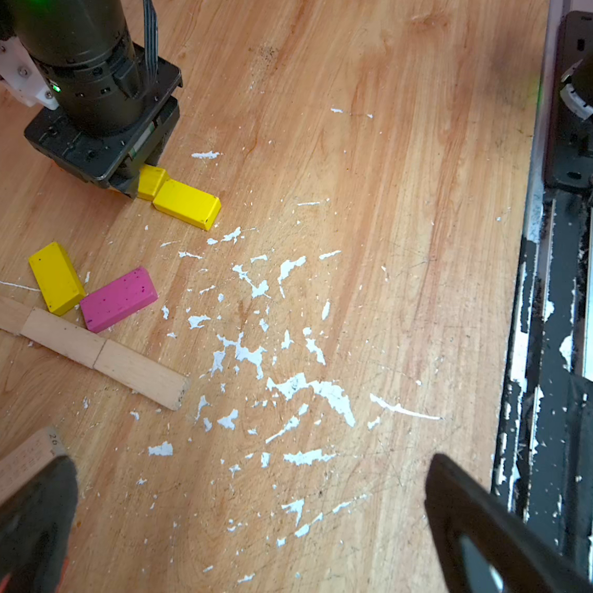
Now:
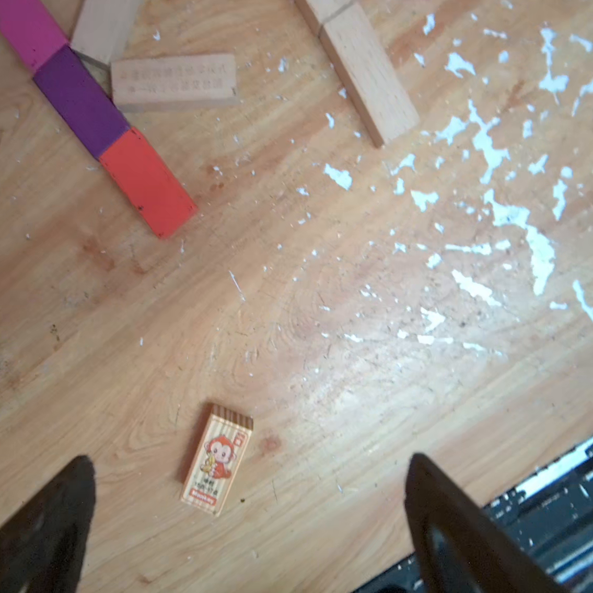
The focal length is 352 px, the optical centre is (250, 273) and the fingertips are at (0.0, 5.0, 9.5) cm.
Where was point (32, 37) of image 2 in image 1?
out of view
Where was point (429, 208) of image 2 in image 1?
[236, 422]
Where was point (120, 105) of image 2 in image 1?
out of view
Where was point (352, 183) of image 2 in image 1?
[173, 447]
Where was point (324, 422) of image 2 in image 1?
out of view
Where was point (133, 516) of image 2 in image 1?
out of view
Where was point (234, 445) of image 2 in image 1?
out of view
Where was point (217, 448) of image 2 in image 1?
out of view
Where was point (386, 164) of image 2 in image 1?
[189, 414]
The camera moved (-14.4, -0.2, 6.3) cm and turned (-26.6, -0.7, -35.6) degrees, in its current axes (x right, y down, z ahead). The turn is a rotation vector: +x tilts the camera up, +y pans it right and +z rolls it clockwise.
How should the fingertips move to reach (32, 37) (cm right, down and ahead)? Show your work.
Same point in image 1: out of view, so can't triangulate
Depth ≈ 21.2 cm
Right of the camera ≈ -13.2 cm
Down from the camera ≈ -13.4 cm
From the fingertips = (right, down, depth) − fingertips = (-13.2, -13.4, 21.2) − (0.0, 5.0, 9.5) = (-13.2, -18.4, 11.7) cm
Between the fingers? no
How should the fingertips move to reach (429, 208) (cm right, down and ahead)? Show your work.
Same point in image 1: (236, 422)
Lens distortion: small
With the camera's turn undone = (236, 422) rotated by (26.6, 0.7, 35.6) degrees = (210, 228)
Shift in x = 210 − 429 = -219 px
Pixels from centre = 210 − 250 = -40 px
Depth = (focal length × move right − pixels from centre × move ahead) / shift = (352 × (-14.4) − (-40) × 6.3) / (-219) = (-5068.8 − (-252)) / (-219) = -4816.8 / (-219) = 22.0 cm
Right of the camera ≈ 11.2 cm
Down from the camera ≈ -3.8 cm
From the fingertips = (right, down, depth) − fingertips = (11.2, -3.8, 22.0) − (0.0, 5.0, 9.5) = (11.2, -8.8, 12.5) cm
Between the fingers? no
